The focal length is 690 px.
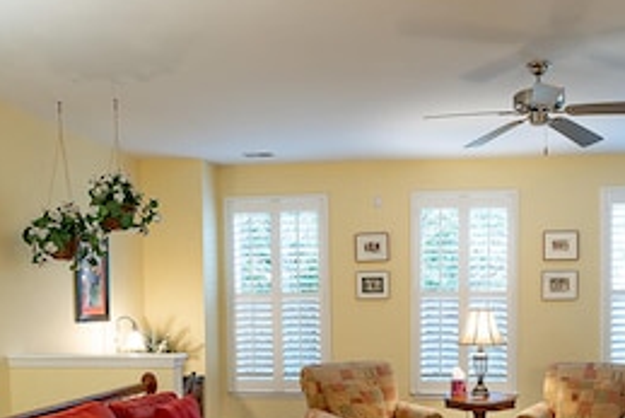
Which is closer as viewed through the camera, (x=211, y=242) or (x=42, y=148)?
(x=42, y=148)

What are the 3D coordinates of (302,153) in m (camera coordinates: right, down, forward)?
(-0.06, -0.45, 6.23)

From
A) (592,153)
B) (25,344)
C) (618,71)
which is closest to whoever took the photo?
(618,71)

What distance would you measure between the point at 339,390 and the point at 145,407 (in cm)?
185

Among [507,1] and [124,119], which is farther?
[124,119]

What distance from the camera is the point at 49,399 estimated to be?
4518mm

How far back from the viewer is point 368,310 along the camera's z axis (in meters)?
6.39

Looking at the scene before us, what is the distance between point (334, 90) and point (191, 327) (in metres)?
2.82

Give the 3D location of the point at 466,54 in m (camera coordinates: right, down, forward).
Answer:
(0.82, -0.78, 3.71)

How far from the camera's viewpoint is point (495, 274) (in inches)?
243

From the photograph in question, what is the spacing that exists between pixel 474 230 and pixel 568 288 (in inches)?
39.3

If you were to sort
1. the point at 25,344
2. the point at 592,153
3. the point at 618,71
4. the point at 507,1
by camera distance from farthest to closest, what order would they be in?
the point at 592,153 → the point at 25,344 → the point at 618,71 → the point at 507,1

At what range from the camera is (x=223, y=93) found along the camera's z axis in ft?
14.7

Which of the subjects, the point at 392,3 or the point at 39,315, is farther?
the point at 39,315

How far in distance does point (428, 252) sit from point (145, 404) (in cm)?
327

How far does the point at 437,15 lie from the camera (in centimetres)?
326

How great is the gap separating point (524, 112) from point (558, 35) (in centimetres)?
46

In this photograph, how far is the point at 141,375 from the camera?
4563mm

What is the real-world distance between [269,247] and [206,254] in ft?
2.02

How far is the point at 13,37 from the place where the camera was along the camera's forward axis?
366 centimetres

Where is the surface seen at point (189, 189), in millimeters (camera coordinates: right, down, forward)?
(-1074, -129, 6437)

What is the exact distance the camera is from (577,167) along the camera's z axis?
612cm

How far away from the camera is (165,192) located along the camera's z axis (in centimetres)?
647
